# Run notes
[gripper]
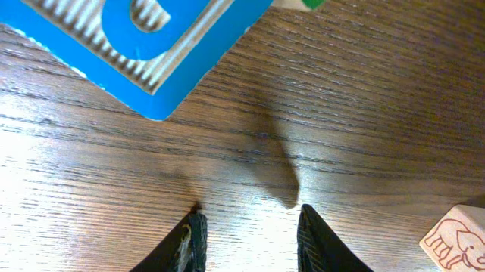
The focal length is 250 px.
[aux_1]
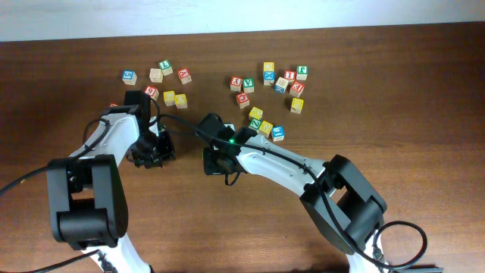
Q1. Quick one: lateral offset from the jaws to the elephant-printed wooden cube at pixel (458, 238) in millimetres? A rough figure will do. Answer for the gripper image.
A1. 101 mm right

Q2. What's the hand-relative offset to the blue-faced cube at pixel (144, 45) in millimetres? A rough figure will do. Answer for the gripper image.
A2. 13 mm left, then 68 mm up, then 33 mm back

